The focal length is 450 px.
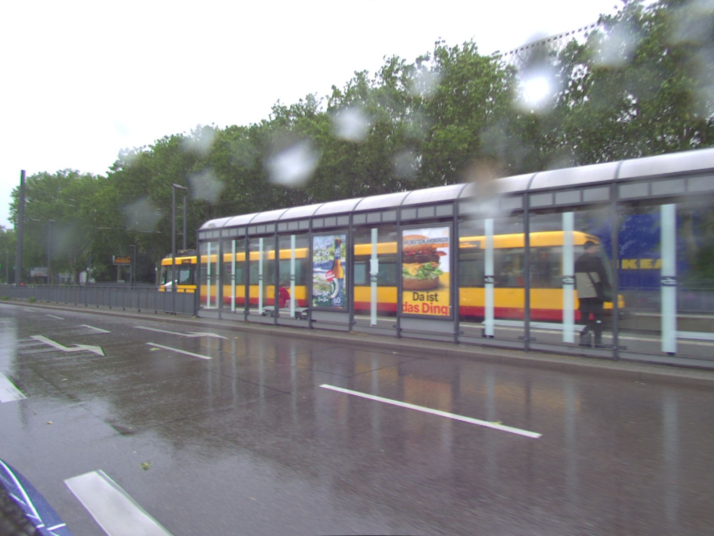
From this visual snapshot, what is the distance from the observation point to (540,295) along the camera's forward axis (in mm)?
13847

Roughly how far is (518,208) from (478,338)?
9.25ft

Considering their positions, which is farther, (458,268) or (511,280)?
(511,280)

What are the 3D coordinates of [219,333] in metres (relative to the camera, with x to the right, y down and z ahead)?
(-3.75, 1.75, 12.31)

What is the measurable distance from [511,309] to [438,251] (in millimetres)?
6902

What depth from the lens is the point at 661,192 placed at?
6284 mm

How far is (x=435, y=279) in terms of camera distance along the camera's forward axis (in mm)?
8746

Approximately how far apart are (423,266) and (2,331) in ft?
42.7

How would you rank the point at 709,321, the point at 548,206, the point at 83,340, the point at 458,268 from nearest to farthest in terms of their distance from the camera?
the point at 548,206
the point at 458,268
the point at 83,340
the point at 709,321

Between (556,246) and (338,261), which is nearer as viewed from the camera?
(338,261)

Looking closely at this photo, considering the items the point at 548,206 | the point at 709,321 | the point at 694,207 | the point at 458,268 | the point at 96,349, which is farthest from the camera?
the point at 709,321

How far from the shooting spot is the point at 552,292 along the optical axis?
44.6 feet

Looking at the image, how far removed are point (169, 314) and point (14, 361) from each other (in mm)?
7335

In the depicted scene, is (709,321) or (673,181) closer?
(673,181)

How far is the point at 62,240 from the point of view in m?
75.4

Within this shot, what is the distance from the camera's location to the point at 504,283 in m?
14.6

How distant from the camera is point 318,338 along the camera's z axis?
10.0 m

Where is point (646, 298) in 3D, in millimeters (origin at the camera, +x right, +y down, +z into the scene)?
(4286, 434, 6433)

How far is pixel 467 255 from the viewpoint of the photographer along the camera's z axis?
8.42 metres

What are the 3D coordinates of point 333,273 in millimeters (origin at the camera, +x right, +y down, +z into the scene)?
(-549, 130, 10645)

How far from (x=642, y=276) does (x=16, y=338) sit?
47.6 feet

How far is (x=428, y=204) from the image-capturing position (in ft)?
29.3

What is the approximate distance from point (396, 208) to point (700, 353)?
19.4ft
